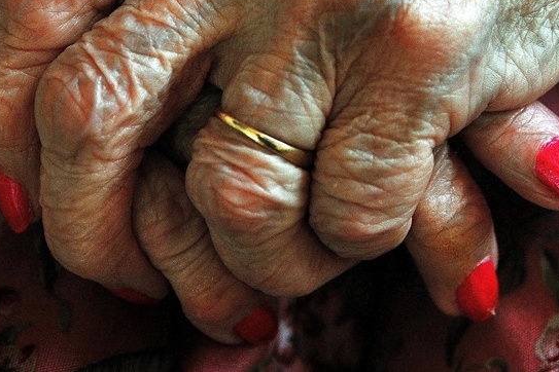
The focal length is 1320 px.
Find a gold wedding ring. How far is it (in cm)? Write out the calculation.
Position in the image: (268, 141)
Endpoints: (215, 113), (309, 162)
Apparent size = √((309 − 215)² + (162 − 113)²) = 106 px
Actual size ≈ 2.0 cm
Depth = focal length × actual size / apparent size = 1320 × 2.0 / 106 = 24.9 cm
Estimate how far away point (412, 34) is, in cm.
24.1
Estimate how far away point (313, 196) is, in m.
0.251
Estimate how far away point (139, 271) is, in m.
0.271
